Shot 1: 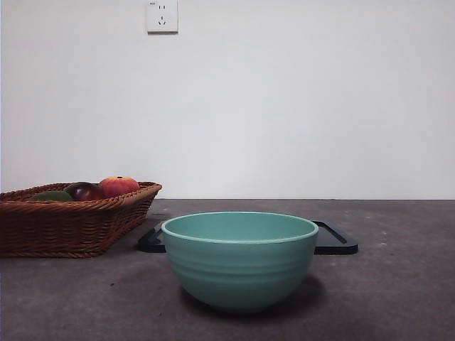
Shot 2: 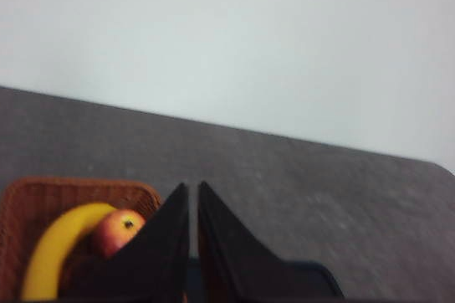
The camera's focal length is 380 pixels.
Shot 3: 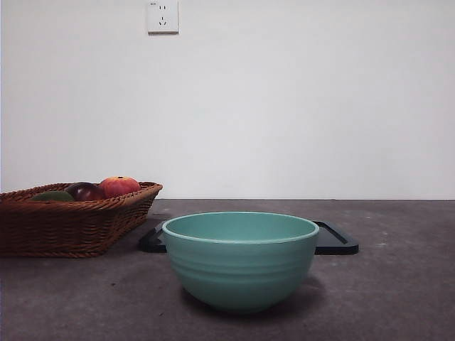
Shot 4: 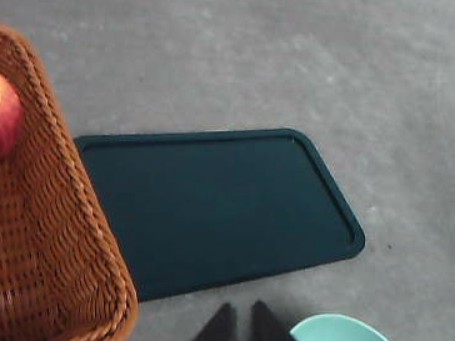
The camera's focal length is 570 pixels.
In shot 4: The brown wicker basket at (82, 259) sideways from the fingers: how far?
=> 111 mm to the left.
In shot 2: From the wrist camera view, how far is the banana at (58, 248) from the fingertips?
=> Approximately 365 mm.
